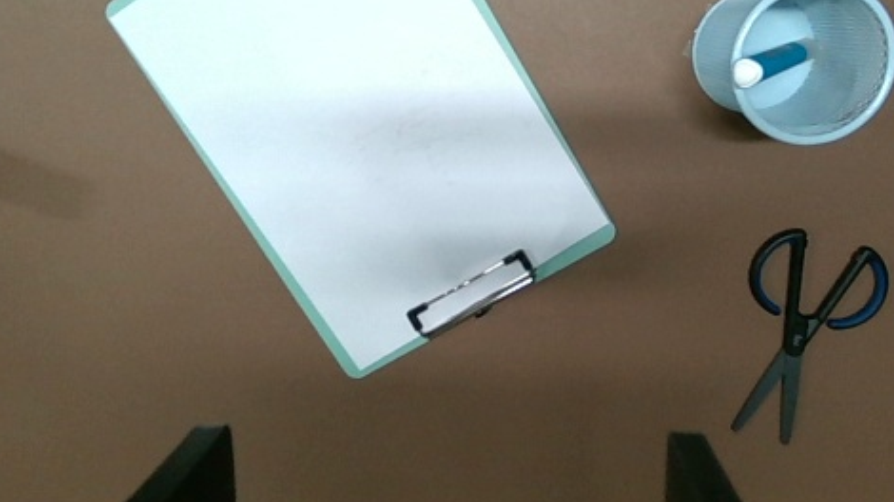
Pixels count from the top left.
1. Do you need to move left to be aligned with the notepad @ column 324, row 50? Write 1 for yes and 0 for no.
1
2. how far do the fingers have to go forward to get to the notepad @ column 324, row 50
34.1 centimeters
